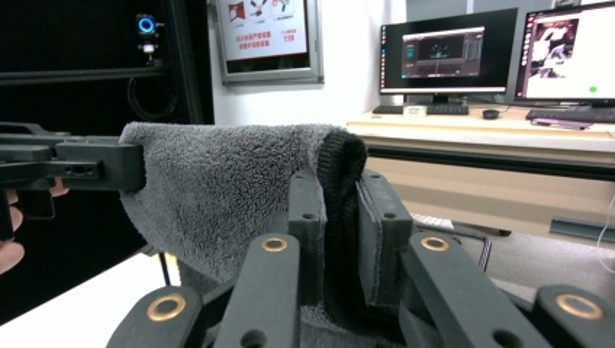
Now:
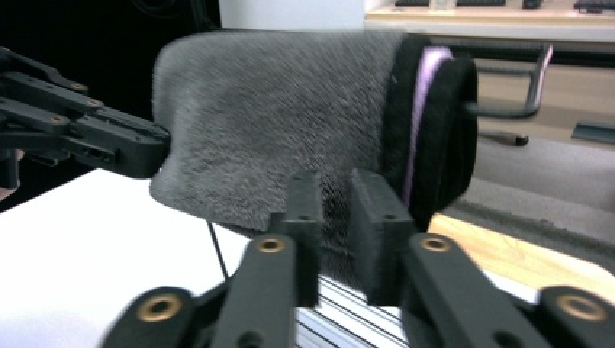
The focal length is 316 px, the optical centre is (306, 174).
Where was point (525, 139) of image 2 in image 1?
[509, 231]
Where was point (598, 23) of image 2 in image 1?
[549, 134]
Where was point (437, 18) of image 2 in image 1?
[411, 125]
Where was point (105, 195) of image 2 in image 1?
[80, 319]
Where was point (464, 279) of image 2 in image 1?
on the gripper
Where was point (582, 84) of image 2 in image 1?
[548, 184]
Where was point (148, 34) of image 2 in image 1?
hidden
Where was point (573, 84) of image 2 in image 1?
[540, 184]
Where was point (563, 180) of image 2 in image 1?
[552, 272]
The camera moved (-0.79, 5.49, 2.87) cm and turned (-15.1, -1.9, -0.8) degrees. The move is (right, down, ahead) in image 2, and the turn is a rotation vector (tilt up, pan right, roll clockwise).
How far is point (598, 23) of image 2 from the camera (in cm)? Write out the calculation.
Same point in image 1: (549, 134)
Lens distortion: small
With the camera's turn undone = (549, 134) rotated by (15.1, 1.9, 0.8) degrees = (586, 46)
Disparity in y = 46 - 23 = 23 px
Pixels from centre = 46 - 174 = -128 px
Depth = (focal length · move down - pixels from centre · move ahead) / disparity = (316 · 5.49 - (-128) · 2.87) / 23 = (1734.84 - (-367.36)) / 23 = 2102.2 / 23 = 91.4 cm
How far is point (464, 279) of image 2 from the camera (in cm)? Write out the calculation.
Same point in image 1: it moves with the camera, so can't triangulate
Depth by eye ≈ 5.8 cm
